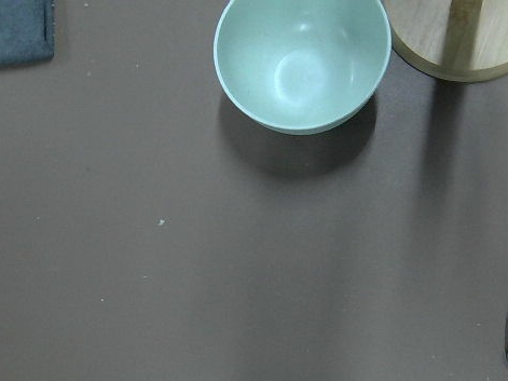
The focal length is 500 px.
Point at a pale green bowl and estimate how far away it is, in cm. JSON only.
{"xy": [299, 64], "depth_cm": 42.4}
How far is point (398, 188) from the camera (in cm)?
41.1
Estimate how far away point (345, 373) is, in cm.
39.8
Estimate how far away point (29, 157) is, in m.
0.452
